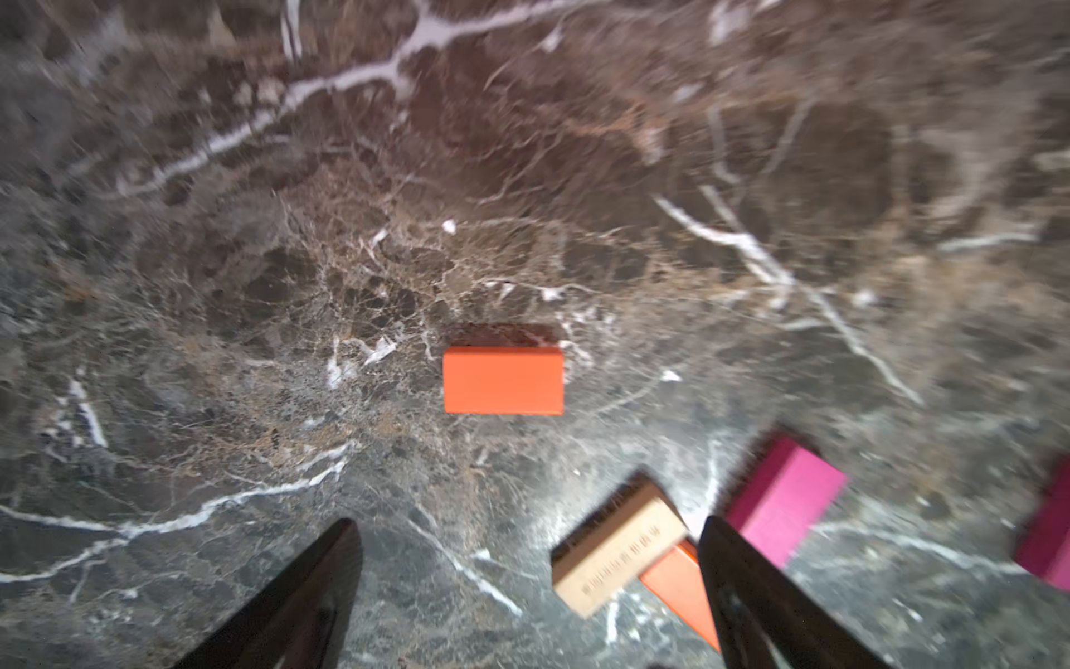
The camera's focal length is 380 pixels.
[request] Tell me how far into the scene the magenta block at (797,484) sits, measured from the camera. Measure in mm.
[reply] 187
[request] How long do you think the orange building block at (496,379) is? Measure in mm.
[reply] 59
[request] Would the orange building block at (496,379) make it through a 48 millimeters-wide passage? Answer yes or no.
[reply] Yes
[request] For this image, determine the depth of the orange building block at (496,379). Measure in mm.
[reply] 186
